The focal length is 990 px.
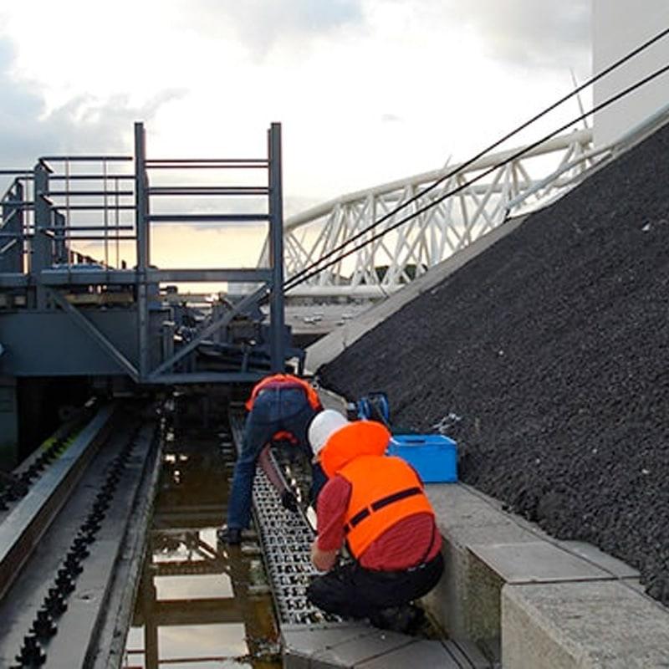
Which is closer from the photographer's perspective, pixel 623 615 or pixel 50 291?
pixel 623 615

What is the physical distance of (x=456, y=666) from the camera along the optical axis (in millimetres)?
3775

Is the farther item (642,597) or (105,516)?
(105,516)

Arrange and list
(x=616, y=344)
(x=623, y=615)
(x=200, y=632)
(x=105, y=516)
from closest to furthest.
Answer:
(x=623, y=615), (x=200, y=632), (x=616, y=344), (x=105, y=516)

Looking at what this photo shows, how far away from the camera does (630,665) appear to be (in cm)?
274

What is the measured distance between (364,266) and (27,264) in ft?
133

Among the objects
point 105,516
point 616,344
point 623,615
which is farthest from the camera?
point 105,516

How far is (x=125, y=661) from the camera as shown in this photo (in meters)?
4.61

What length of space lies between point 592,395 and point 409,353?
438cm

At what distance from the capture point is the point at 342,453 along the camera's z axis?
429 centimetres

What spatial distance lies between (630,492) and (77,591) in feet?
9.59

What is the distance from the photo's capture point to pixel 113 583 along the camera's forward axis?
558 centimetres

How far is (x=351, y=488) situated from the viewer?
4.11 meters

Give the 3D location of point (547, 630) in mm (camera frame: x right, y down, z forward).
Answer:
(668, 930, 3107)

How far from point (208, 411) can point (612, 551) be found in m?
8.31

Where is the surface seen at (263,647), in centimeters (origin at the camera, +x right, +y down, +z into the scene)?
(-34, 151, 478)

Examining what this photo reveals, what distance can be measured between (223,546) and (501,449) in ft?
6.73

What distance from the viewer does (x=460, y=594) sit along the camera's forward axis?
4.16m

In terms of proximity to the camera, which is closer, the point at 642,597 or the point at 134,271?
the point at 642,597

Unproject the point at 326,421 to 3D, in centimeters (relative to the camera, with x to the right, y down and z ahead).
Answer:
(-4, 41, 472)

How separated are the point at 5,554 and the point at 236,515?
1.64 m

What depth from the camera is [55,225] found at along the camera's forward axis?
38.0ft

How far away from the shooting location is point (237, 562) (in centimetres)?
617
